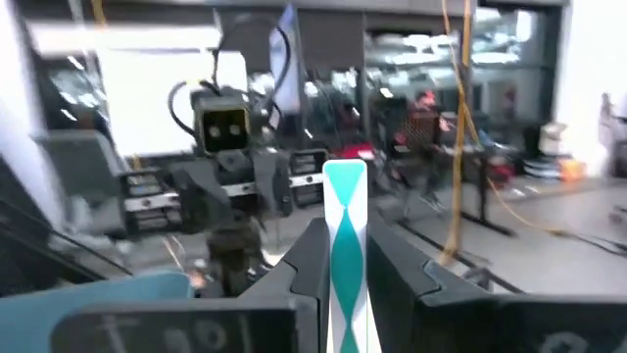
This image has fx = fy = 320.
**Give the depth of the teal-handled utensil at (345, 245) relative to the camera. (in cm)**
Depth: 9.5 cm.

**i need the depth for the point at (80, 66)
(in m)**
It's roughly 2.712 m from the lens.

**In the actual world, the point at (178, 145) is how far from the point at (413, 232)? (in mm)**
Approximately 2409 mm.

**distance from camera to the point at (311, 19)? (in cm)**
That's 326.0 cm.

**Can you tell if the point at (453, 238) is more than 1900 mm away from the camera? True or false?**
True.

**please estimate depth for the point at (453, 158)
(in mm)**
2434 mm, roughly.

